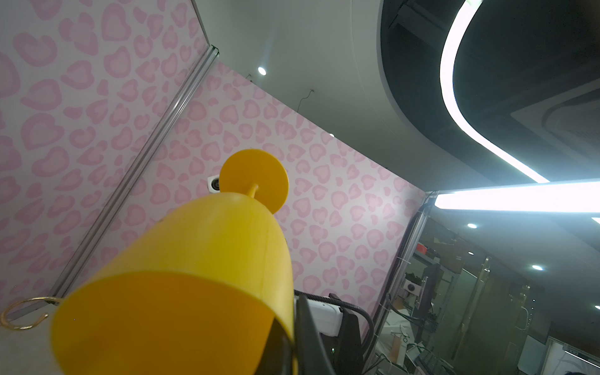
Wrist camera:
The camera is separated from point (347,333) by 419 millimetres.
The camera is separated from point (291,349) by 70 millimetres.
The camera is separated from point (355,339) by 422 millimetres.
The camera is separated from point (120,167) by 659 millimetres.
